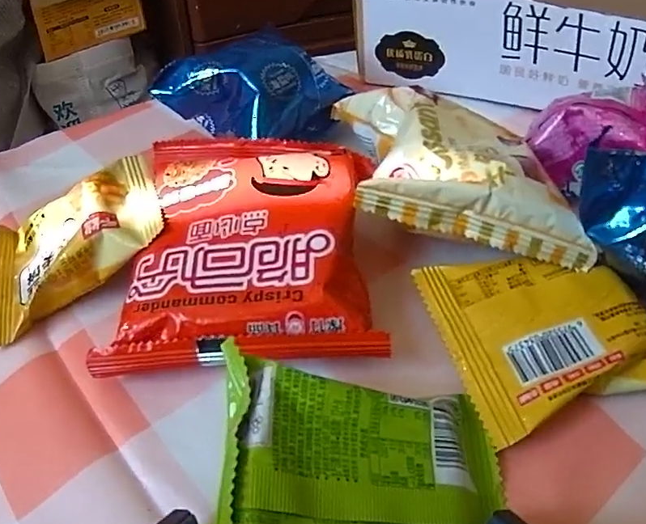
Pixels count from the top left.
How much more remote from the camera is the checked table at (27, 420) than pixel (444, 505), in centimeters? 4.8
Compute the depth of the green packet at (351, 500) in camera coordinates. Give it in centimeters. 13.3
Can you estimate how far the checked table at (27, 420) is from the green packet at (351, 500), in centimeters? 11.9
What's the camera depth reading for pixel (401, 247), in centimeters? 22.1
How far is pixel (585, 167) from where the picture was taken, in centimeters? 17.0
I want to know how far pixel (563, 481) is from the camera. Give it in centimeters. 15.6
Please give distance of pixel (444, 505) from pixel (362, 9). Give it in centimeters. 29.2
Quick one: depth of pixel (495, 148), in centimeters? 21.5
